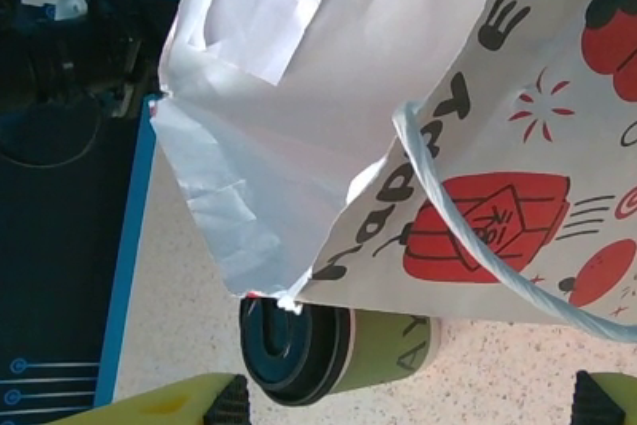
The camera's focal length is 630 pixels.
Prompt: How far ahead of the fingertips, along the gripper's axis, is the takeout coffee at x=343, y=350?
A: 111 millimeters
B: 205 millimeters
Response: B

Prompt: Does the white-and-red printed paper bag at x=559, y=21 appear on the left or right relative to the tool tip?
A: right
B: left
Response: A

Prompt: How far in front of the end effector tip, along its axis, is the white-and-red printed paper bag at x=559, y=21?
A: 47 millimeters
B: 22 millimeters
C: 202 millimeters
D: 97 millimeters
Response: D

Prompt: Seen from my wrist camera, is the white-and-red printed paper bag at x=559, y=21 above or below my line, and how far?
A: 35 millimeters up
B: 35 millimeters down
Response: A

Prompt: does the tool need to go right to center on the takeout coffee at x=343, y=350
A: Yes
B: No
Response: B

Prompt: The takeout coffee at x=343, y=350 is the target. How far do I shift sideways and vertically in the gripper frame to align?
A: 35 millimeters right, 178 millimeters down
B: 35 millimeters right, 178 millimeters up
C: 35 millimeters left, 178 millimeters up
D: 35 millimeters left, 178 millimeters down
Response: D

